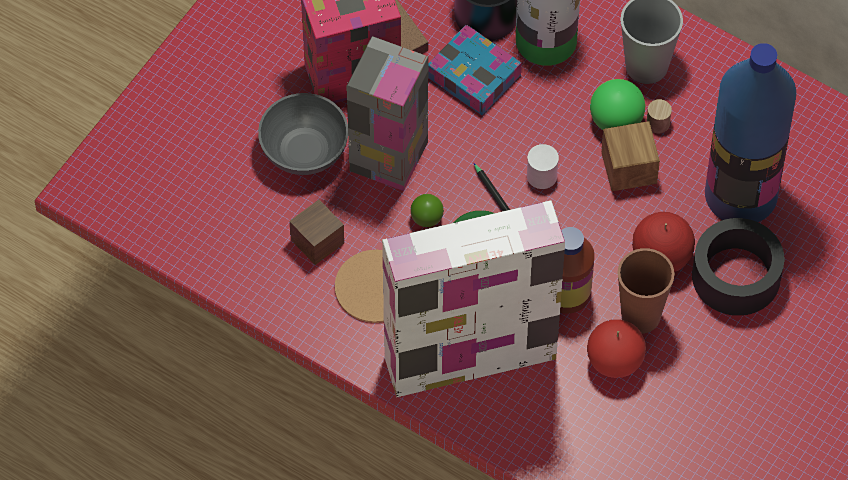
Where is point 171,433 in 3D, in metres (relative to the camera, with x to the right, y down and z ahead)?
(-0.347, 0.266, 4.740)

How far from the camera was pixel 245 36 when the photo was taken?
424.3 cm

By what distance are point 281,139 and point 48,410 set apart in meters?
0.774

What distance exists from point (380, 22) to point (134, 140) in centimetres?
34.3

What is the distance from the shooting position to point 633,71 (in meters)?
4.193

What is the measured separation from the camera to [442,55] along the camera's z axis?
4.194m

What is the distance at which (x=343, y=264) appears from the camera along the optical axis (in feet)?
13.392

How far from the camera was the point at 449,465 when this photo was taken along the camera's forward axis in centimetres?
471.7

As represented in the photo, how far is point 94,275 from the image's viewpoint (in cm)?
486.1

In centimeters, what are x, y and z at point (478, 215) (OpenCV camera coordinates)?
(6.3, -2.8, 399.7)

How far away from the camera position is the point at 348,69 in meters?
4.138

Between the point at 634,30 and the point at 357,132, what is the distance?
0.382 metres

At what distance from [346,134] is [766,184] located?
505 mm

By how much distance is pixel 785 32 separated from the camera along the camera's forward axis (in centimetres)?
450.9

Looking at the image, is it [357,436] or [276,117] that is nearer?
[276,117]

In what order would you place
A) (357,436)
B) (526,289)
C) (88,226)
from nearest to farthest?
(526,289) < (88,226) < (357,436)

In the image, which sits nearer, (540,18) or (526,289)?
(526,289)

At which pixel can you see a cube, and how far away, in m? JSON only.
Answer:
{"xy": [317, 232], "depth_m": 4.056}
